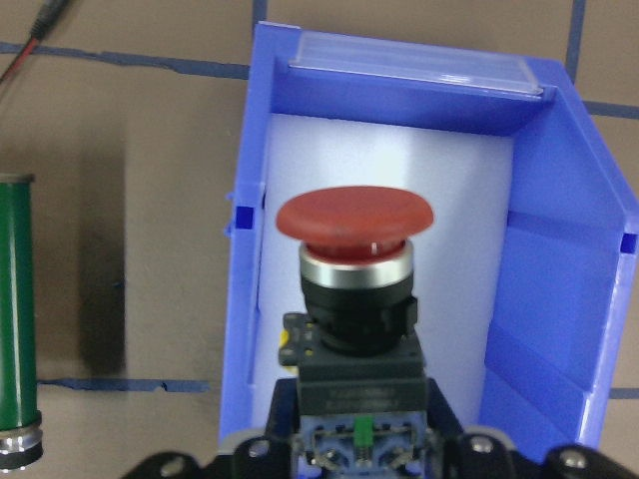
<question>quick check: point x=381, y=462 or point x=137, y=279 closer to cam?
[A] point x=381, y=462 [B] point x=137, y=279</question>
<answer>[A] point x=381, y=462</answer>
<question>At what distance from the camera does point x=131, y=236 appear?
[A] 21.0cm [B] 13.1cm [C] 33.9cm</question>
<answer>[C] 33.9cm</answer>
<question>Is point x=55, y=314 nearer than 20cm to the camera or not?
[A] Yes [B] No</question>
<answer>[B] No</answer>
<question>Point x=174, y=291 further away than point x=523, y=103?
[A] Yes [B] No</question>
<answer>[A] Yes</answer>
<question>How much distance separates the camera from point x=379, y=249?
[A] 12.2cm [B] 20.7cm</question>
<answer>[A] 12.2cm</answer>
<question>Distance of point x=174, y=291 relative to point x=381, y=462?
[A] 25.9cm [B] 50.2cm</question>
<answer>[A] 25.9cm</answer>
